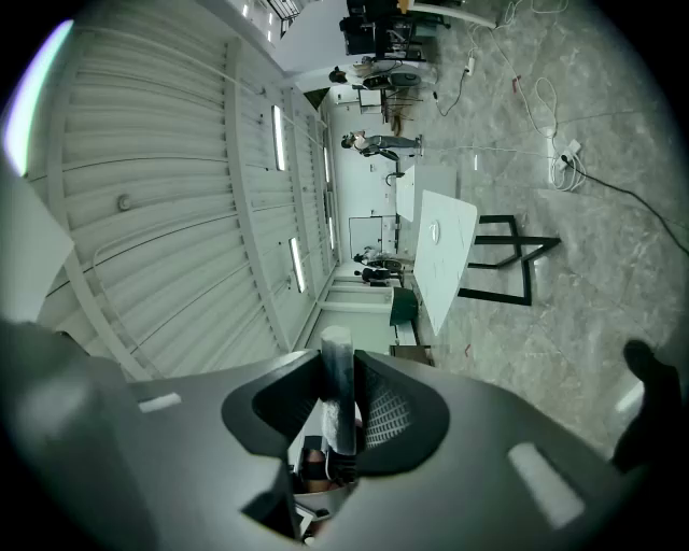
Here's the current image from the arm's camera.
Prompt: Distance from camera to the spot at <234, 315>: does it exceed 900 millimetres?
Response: yes

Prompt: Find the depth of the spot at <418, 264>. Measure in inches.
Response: 51.0 inches

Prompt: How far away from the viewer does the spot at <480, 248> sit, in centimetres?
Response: 142.0 centimetres

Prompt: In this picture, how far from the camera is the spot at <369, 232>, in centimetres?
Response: 450.7 centimetres

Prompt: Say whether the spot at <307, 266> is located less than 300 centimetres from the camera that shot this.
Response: no

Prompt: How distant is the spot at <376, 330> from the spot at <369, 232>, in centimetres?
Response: 271.8 centimetres

